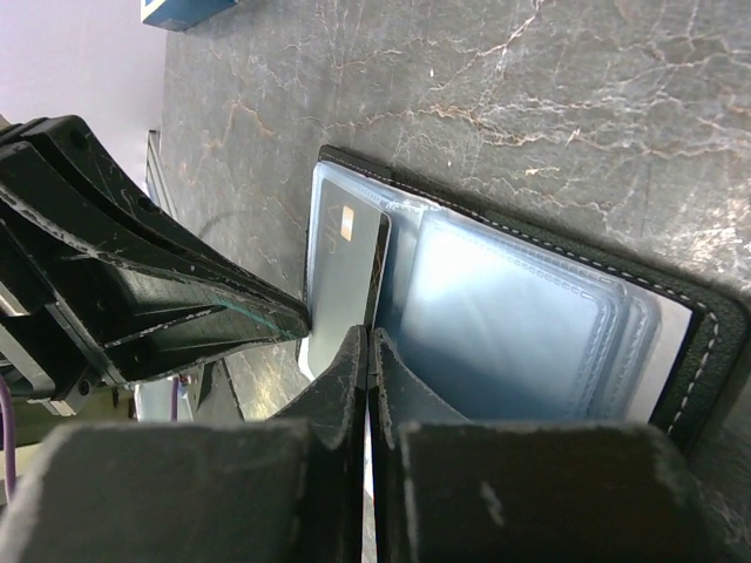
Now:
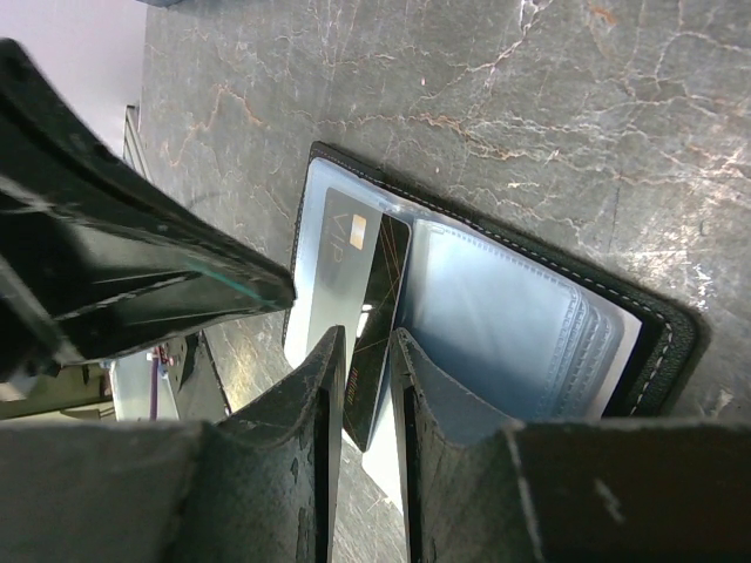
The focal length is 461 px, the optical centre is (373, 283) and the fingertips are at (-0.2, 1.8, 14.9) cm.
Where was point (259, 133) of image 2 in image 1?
[271, 143]
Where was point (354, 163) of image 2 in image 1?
[363, 163]
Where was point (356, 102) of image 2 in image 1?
[364, 102]
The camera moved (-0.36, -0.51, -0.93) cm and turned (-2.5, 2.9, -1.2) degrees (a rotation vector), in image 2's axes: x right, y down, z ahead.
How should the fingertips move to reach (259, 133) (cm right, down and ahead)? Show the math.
Same point in image 1: (271, 143)
Lens distortion: small, but the shift is too small to rely on once the turn is undone
Estimated depth ≈ 25.2 cm
Right of the camera = (x - centre x) × depth / focal length = (259 - 373) × 25.2 / 461 = -6.2 cm
Down from the camera = (y - centre y) × depth / focal length = (133 - 283) × 25.2 / 461 = -8.2 cm
From the fingertips = (right, down, depth) - fingertips = (-6.2, -8.2, 25.2) - (-0.2, 1.8, 14.9) = (-6.0, -10.0, 10.3) cm
Between the fingers? no
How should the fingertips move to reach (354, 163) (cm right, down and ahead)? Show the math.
Same point in image 1: (363, 163)
Lens distortion: small
Without the rotation = (363, 163) rotated by (2.5, -2.9, 1.2) degrees = (342, 141)
Disparity in y = 141 - 163 = -22 px
Pixels from centre = 141 - 283 = -142 px
Depth = (focal length × move down - pixels from centre × move ahead) / disparity = (461 × (-0.51) - (-142) × (-0.93)) / (-22) = (-235.11 - 132.06) / (-22) = -367.17 / (-22) = 16.7 cm
Right of the camera = (x - centre x) × depth / focal length = (354 - 373) × 16.7 / 461 = -0.7 cm
Down from the camera = (y - centre y) × depth / focal length = (163 - 283) × 16.7 / 461 = -4.3 cm
From the fingertips = (right, down, depth) - fingertips = (-0.7, -4.3, 16.7) - (-0.2, 1.8, 14.9) = (-0.5, -6.1, 1.8) cm
Between the fingers? no
